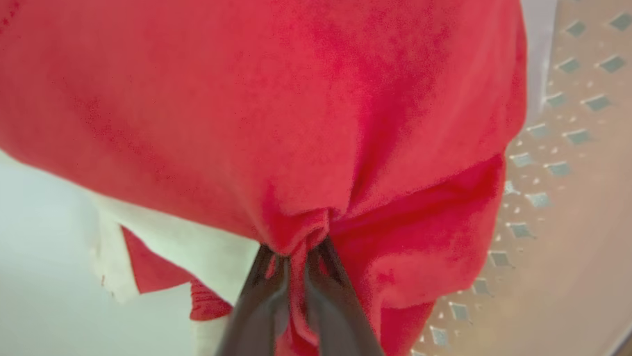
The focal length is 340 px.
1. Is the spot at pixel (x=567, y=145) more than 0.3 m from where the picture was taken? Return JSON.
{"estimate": false}
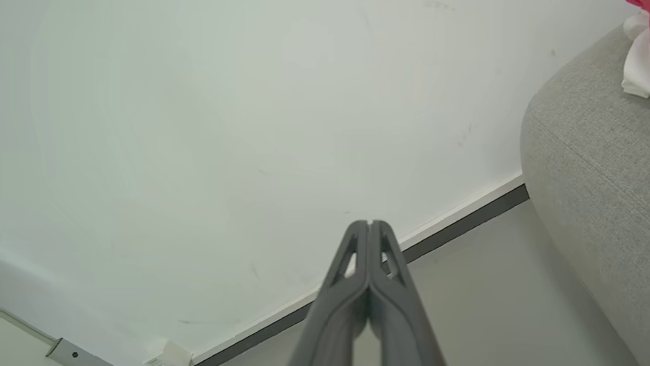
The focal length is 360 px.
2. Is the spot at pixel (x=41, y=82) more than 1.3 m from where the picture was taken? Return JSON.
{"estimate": false}
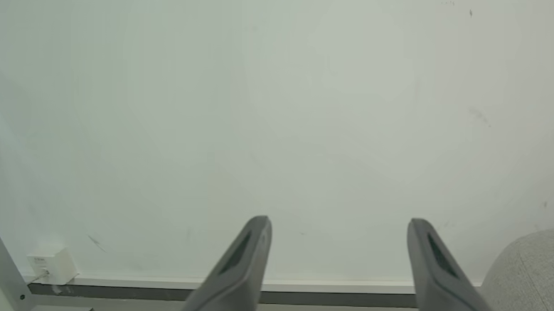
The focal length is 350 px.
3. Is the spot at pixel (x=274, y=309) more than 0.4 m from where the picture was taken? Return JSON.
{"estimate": true}
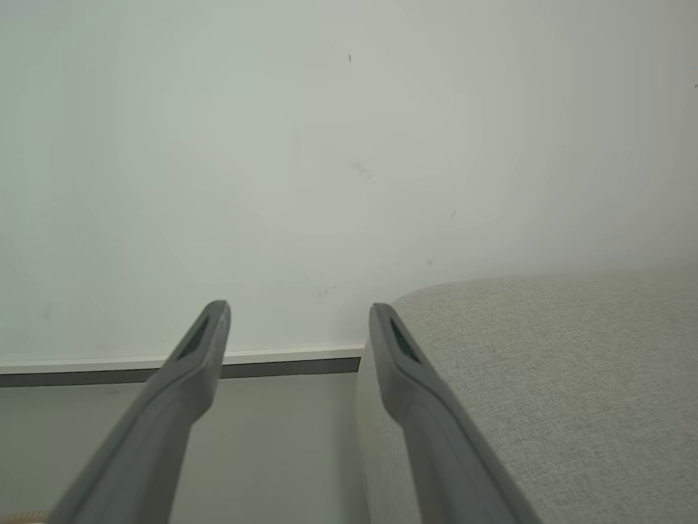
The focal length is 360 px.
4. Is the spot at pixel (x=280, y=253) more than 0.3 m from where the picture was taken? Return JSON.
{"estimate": true}
